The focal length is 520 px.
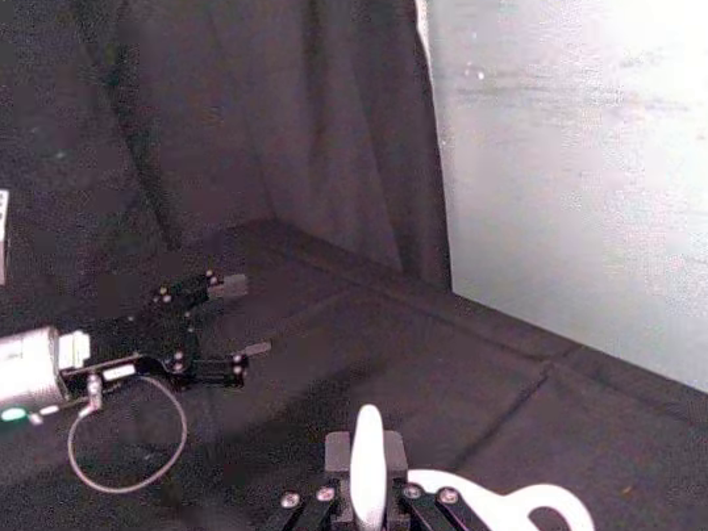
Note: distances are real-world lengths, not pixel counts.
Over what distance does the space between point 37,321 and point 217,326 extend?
31.4 centimetres

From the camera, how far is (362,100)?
0.870m

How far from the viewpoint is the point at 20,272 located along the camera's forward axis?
73.7cm

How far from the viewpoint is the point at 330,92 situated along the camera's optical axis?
855 mm

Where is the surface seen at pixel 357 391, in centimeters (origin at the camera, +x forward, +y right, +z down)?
(48.3, 0.3, 11.6)

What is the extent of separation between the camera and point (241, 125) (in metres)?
0.836

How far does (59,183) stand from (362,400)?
55.5 cm

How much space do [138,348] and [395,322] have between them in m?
0.279

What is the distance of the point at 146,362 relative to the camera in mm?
384

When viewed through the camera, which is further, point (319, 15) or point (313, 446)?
point (319, 15)

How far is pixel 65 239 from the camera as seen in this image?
0.756 metres

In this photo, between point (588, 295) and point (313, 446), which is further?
point (588, 295)

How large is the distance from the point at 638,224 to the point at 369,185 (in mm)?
430

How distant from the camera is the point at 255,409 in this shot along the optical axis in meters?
0.482

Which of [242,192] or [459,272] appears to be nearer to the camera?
[242,192]

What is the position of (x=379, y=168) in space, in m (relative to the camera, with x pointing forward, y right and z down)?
(0.926, 0.045, -0.173)

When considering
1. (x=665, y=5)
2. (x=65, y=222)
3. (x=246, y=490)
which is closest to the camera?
(x=246, y=490)

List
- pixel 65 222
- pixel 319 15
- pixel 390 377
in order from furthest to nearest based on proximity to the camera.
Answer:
1. pixel 319 15
2. pixel 65 222
3. pixel 390 377

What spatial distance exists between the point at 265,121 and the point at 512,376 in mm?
582

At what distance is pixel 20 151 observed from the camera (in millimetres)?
680

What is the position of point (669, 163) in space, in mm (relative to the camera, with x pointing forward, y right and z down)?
(655, 390, -127)

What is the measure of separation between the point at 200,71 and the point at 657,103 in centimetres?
62.3

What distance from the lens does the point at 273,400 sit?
489 mm
